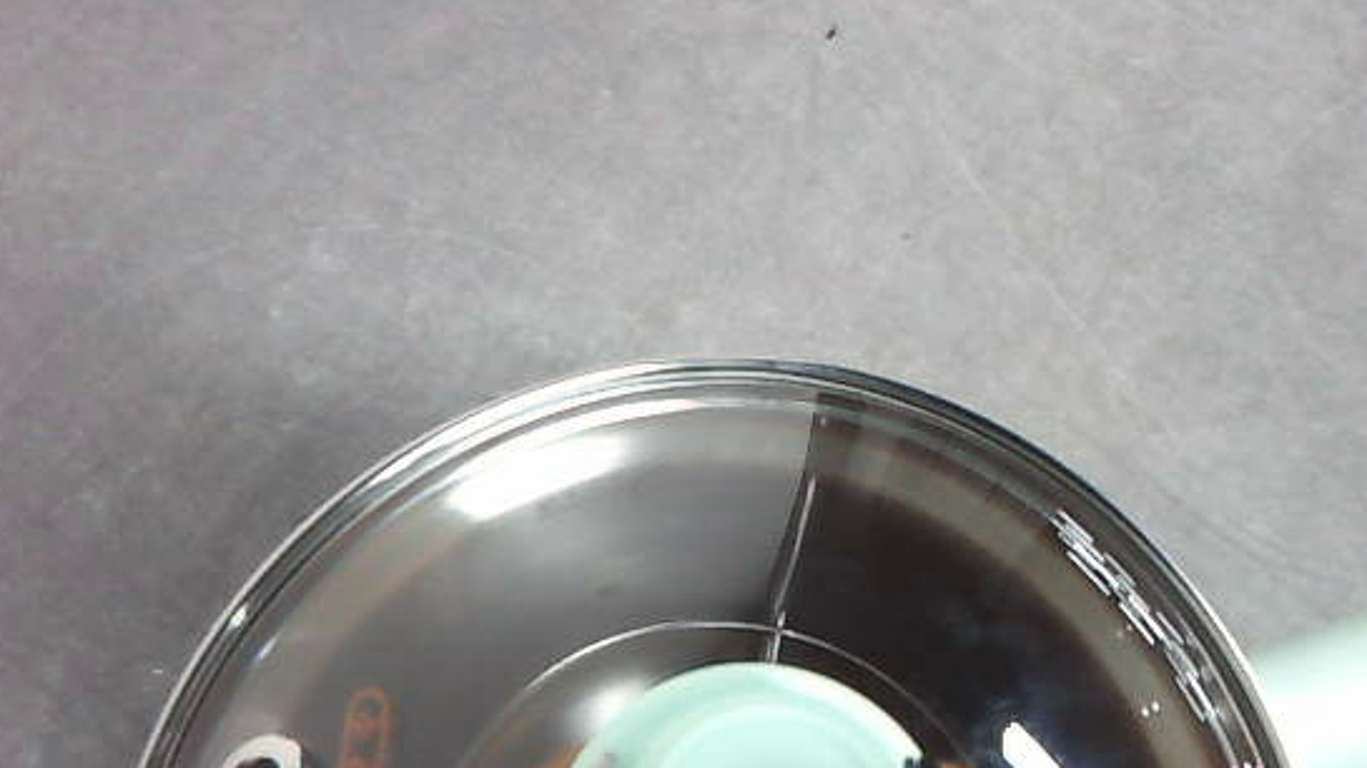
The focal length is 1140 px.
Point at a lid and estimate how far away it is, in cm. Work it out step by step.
Position in the image: (380, 721)
Edge pixels: (150, 748), (1261, 724)
Apparent size = sqrt((1261 - 150)^2 + (748 - 724)^2) = 1111 px
Physical size: about 15.4 cm
Distance = focal length * physical size / apparent size = 1140 * 15.4 / 1111 = 15.8 cm
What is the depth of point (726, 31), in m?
0.406
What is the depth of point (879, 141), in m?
0.388
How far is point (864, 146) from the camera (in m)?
0.388
